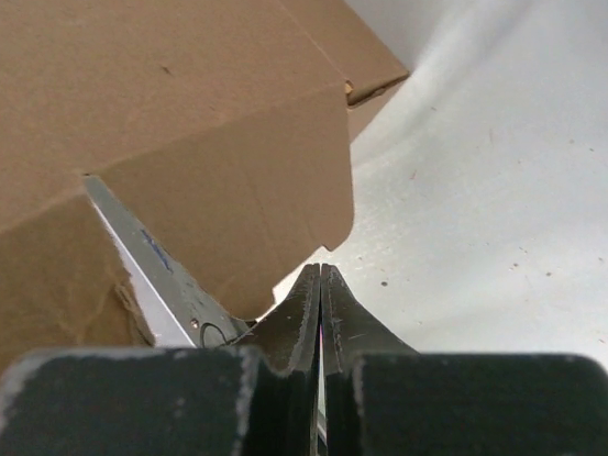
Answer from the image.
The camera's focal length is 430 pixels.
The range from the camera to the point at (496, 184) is 18 centimetres.
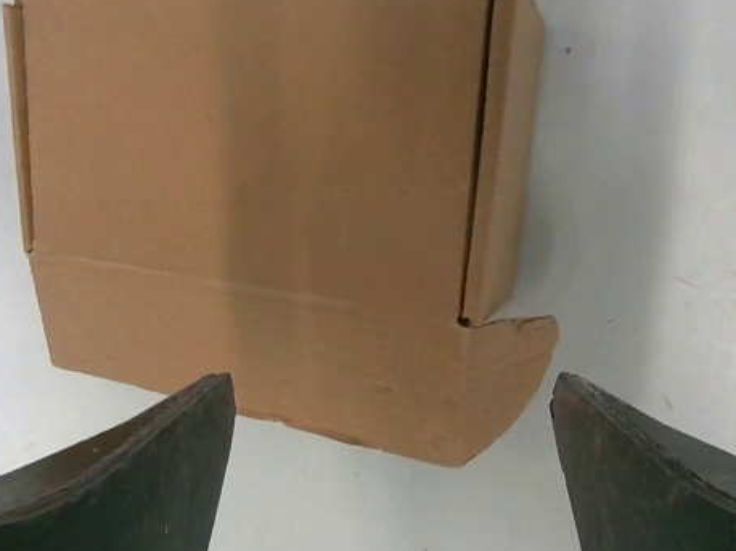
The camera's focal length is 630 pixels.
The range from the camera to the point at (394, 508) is 26 centimetres.
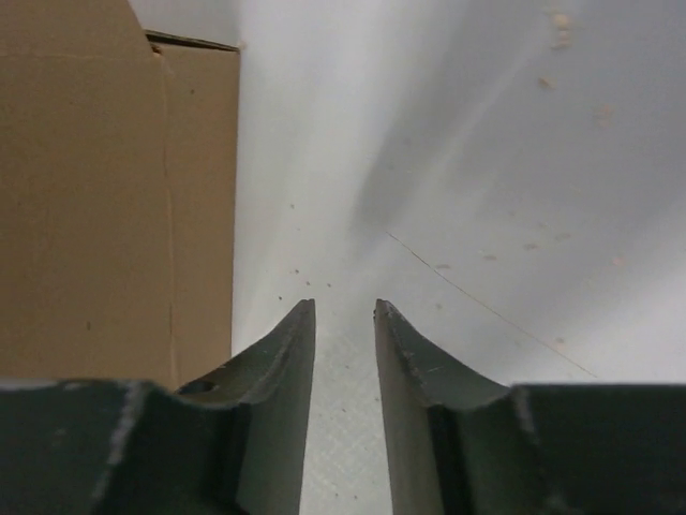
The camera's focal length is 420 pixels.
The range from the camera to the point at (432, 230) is 18 centimetres.
